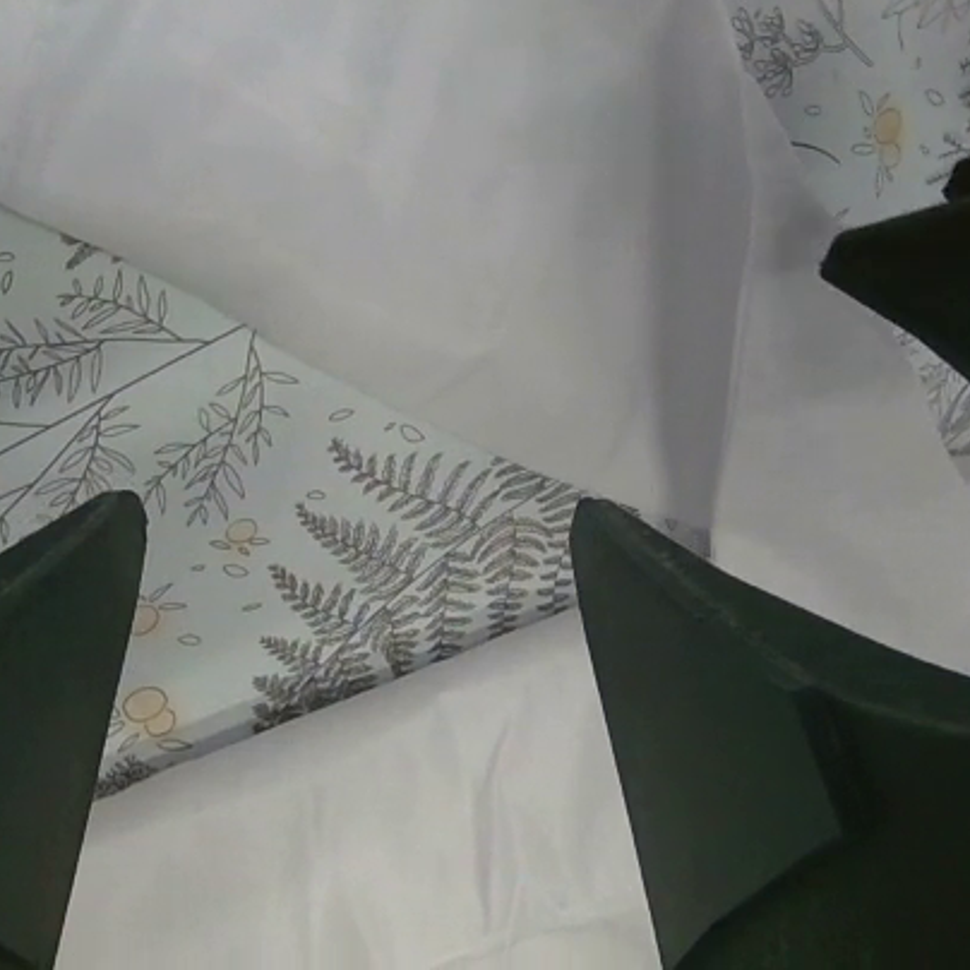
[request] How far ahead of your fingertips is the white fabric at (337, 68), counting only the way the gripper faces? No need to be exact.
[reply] 13 cm in the pointing direction.
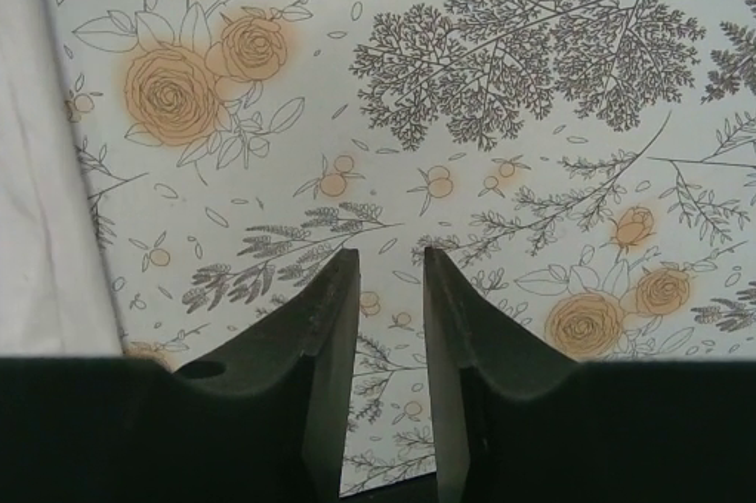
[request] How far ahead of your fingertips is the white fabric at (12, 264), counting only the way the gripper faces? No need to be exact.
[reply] 6 cm in the pointing direction.
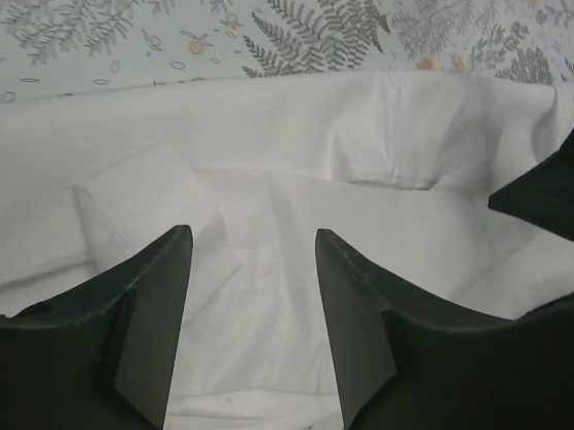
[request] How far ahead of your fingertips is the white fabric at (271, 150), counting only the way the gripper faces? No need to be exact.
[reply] 11 cm in the pointing direction.
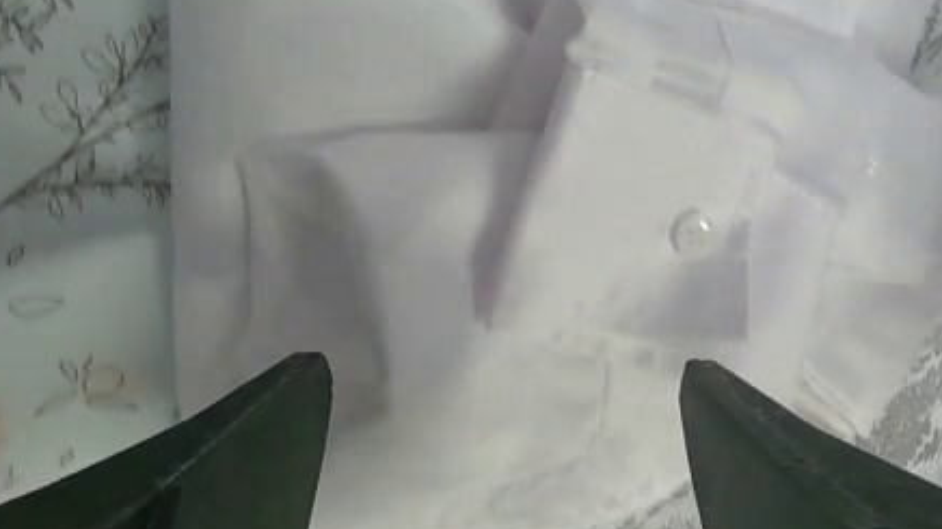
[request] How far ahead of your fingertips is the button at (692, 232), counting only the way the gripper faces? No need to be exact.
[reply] 5 cm in the pointing direction.
